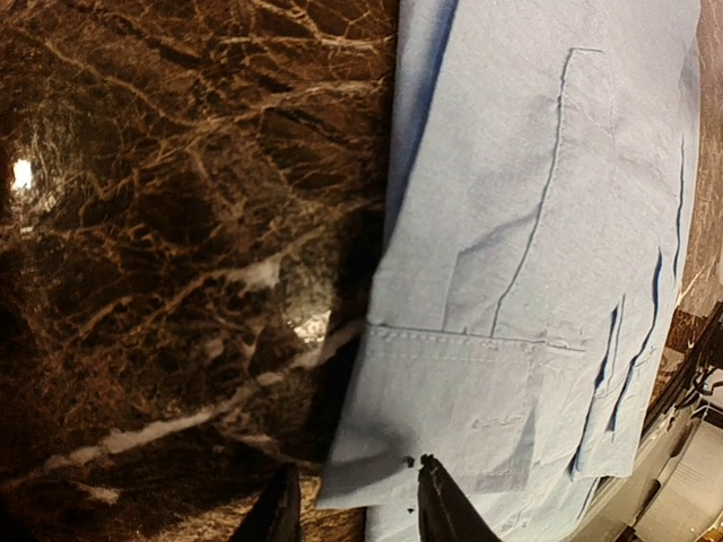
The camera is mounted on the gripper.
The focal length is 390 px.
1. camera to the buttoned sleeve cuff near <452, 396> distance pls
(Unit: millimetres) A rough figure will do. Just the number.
102
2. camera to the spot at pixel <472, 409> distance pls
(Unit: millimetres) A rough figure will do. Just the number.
107
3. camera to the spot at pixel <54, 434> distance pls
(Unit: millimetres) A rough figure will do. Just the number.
65
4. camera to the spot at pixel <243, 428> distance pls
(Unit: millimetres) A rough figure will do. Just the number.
88
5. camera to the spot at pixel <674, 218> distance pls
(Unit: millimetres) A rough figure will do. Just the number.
178
